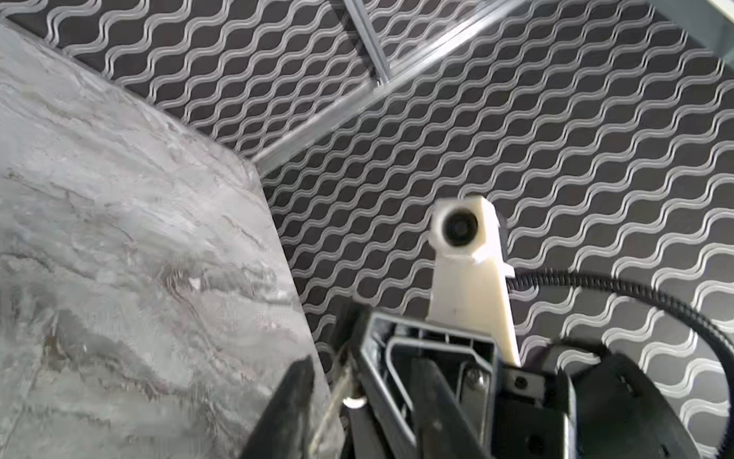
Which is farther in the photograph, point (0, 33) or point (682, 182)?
point (682, 182)

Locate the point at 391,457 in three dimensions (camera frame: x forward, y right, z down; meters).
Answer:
(0.130, 0.008, 0.070)

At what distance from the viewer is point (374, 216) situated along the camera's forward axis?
80.6cm

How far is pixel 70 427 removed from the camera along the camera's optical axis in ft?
1.026

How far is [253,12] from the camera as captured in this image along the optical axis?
0.568 meters

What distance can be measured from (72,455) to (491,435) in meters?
0.338

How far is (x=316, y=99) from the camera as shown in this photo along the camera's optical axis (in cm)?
81.7

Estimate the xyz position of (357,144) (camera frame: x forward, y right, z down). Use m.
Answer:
(0.855, -0.026, -0.200)

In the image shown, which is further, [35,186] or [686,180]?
[686,180]

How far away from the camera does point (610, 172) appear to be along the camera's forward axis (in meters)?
0.642

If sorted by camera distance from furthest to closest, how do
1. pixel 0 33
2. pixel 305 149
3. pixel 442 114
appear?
pixel 305 149 → pixel 442 114 → pixel 0 33

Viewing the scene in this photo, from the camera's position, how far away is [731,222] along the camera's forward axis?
0.571m

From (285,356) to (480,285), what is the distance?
0.516 meters

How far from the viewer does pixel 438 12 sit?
0.726 m

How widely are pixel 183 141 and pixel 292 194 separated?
312 millimetres

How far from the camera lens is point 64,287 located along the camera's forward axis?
0.347 m

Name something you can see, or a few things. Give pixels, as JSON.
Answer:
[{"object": "key", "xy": [335, 401]}]
